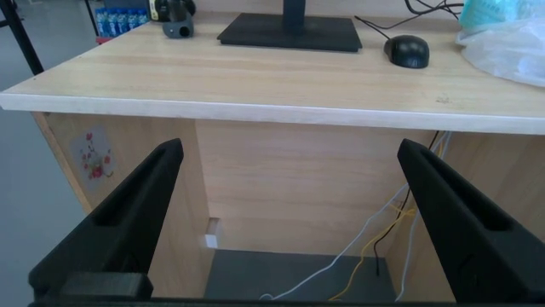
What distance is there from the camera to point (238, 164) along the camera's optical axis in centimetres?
91.9

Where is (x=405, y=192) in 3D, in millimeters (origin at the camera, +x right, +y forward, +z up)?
(468, 942, -115)

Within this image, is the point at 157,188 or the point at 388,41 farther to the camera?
the point at 388,41

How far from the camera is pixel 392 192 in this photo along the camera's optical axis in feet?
3.132

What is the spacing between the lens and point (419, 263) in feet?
3.001

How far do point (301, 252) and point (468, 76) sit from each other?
3.308 ft

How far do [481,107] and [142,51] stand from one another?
0.451 m

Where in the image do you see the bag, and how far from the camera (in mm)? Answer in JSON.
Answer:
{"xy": [507, 43], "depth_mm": 350}

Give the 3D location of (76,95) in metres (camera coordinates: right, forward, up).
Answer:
(-0.211, 0.295, 0.069)

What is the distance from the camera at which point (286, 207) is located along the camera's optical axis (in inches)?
41.11

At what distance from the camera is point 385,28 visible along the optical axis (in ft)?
1.786

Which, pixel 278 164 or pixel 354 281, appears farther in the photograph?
pixel 354 281

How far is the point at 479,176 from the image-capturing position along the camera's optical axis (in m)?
0.665

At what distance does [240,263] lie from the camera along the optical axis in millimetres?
1171

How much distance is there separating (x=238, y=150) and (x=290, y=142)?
0.171m

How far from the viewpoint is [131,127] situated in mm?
477

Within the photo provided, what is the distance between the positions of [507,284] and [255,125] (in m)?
0.772

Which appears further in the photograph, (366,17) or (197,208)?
(197,208)
